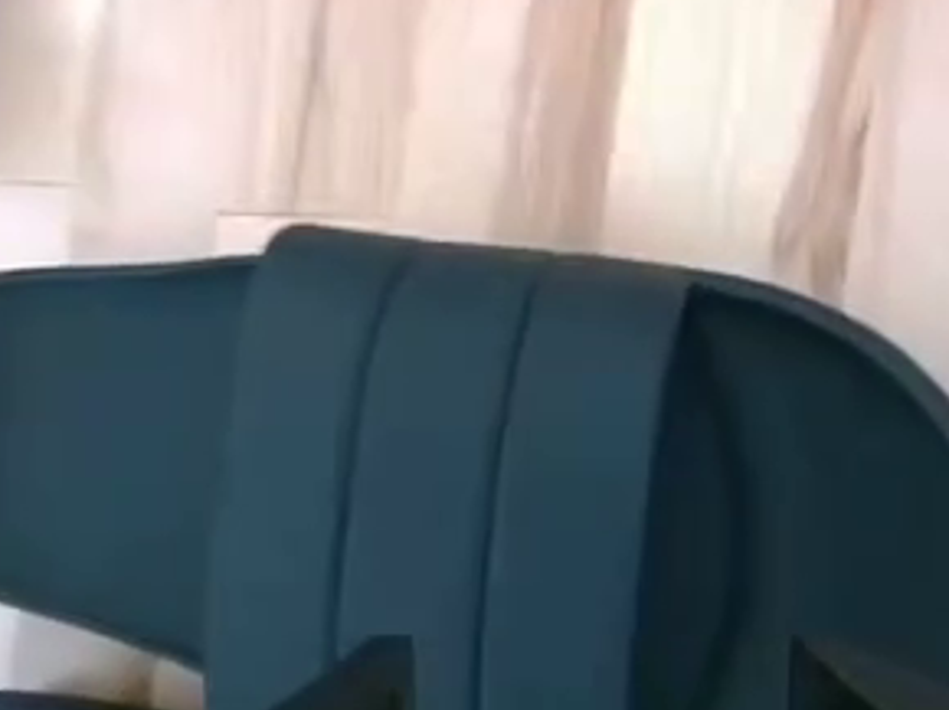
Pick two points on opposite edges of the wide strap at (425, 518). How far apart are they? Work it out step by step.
Actual size ≈ 6.3 cm
Edges: (224, 496), (644, 542)
Size in the image = √((644 - 224)² + (542 - 496)²) = 423 px
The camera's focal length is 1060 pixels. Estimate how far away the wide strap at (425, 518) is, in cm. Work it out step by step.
Distance = focal length × actual size / size in the image = 1060 × 6.3 / 423 = 15.8 cm
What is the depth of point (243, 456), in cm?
15.9
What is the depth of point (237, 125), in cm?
24.2
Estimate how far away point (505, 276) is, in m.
0.16
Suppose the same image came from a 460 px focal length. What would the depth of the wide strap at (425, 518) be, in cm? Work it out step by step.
Distance = focal length × actual size / size in the image = 460 × 6.3 / 423 = 6.9 cm
